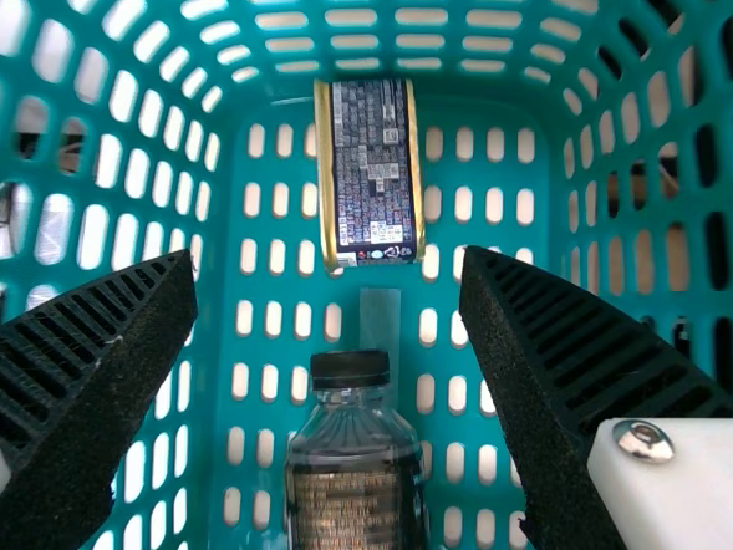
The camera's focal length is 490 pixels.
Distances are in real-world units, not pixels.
How far is the point at 352,316 from the point at 422,108? No need to be exact.
131 millimeters
Can you tell if the point at 662,278 is more than 80 millimeters away from the camera? Answer yes or no.
yes
Compute the depth of the point at 269,453 in camera coordinates. No need to be exact.
286 millimeters
Tell me which of the point at 422,108 and the point at 133,259 is more distant from the lens.
the point at 422,108
Based on this photo, what's the distance between the point at 133,259 and the point at 265,87? No need to be exact.
134 millimeters
How far apart, point to point, are the point at 4,147 and the point at 269,453? No need to be exact.
208 millimeters
Say the depth of the point at 4,147. No need to be exact.
150 millimeters
